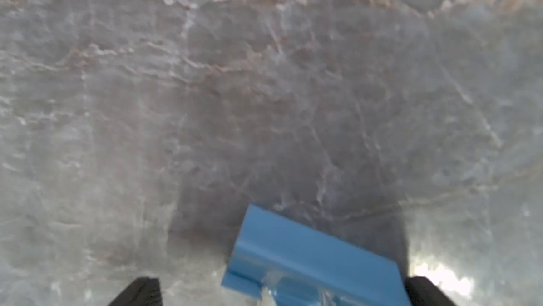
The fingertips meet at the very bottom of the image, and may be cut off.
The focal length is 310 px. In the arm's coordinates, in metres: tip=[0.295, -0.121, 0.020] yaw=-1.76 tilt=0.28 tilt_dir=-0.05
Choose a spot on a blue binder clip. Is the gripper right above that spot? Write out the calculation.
Blue binder clip: pixel (324, 279)
Where the gripper would land: (274, 292)
Offset right in the picture ≈ 0.014 m
Offset up in the picture ≈ 0.012 m
Picture right, in the arm's axes = (cos(yaw), sin(yaw)) = (cos(-1.76), sin(-1.76)) = (-0.188, -0.982)
Picture up, in the arm's axes = (-sin(yaw), cos(yaw)) = (0.982, -0.188)
Move = offset right × picture right + offset up × picture up = 0.014 × (-0.188, -0.982) + 0.012 × (0.982, -0.188) = (0.009, -0.016) m
Goal = tip + move = (0.295, -0.121) + (0.009, -0.016) = (0.304, -0.137) m
Distance to move = √(0.009² + (-0.016)²) = 0.018 m
Lined up (within 0.02 m)? 0.018 < 0.02, so yes
